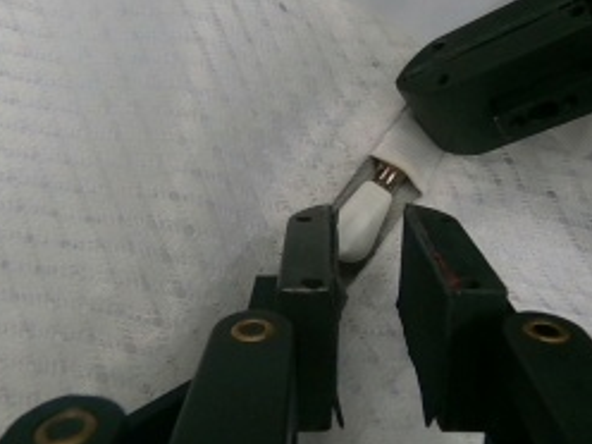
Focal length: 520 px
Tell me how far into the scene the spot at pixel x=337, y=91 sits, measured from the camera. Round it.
13 centimeters
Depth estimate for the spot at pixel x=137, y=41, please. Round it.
12 centimeters
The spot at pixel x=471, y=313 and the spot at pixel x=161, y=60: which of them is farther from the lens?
the spot at pixel x=161, y=60
